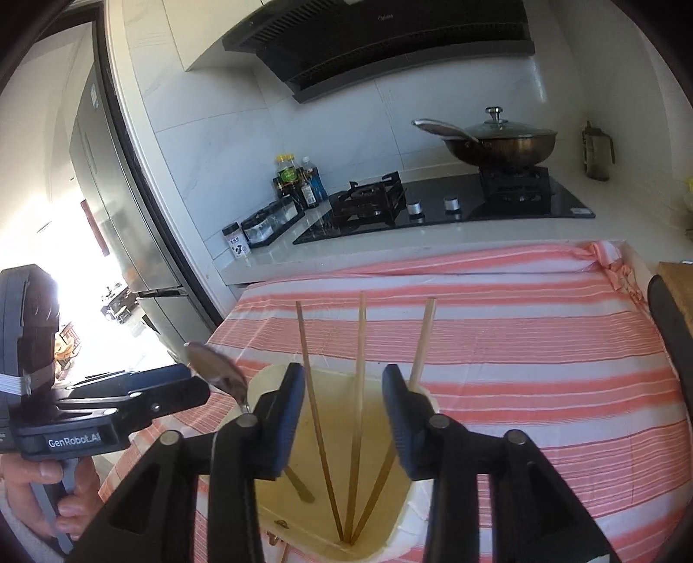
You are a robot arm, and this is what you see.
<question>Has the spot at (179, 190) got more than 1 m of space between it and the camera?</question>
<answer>no</answer>
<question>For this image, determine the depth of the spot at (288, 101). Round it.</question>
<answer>roughly 0.87 m</answer>
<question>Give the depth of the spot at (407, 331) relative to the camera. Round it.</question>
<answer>roughly 0.38 m</answer>
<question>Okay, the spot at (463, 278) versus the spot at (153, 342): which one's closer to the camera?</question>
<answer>the spot at (463, 278)</answer>
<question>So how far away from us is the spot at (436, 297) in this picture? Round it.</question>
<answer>roughly 0.41 m</answer>
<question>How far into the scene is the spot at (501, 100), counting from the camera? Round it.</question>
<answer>roughly 0.59 m</answer>
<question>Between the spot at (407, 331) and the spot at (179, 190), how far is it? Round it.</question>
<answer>roughly 0.72 m</answer>
